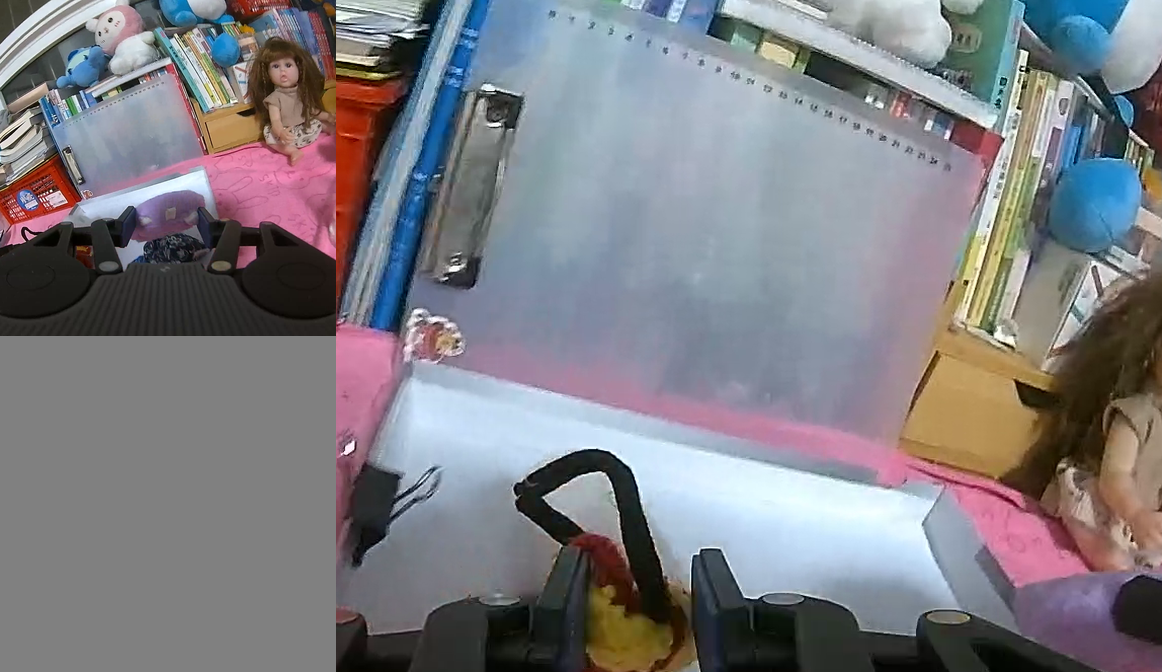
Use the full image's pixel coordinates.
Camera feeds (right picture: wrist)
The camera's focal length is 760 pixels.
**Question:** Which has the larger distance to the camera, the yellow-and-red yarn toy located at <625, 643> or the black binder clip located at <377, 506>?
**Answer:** black binder clip

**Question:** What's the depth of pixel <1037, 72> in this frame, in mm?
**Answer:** 536

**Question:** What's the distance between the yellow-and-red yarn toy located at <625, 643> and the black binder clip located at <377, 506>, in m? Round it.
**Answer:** 0.13

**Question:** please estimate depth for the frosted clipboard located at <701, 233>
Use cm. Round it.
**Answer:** 42

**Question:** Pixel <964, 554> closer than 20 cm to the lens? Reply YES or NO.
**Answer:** NO

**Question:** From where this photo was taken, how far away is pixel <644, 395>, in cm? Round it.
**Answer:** 43

